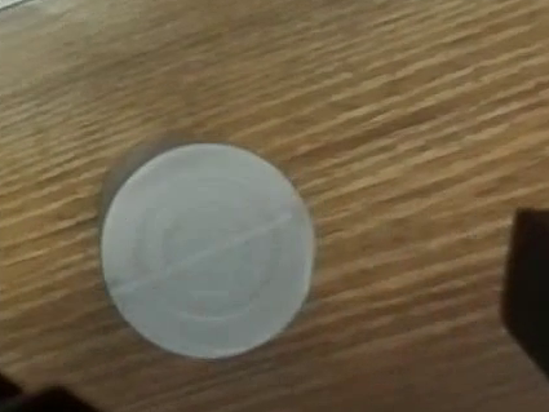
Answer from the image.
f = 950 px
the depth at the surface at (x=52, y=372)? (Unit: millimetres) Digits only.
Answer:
251
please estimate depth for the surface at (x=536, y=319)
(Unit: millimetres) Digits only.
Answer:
167
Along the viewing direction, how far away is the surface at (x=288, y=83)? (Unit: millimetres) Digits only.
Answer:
252
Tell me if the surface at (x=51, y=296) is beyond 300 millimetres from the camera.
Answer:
No
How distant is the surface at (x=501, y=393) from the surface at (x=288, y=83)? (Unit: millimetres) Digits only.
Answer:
100
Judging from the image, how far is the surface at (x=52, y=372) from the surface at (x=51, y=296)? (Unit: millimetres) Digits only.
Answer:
21
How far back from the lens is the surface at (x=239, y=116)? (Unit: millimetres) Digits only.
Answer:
251
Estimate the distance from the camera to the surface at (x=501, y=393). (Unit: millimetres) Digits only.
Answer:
271
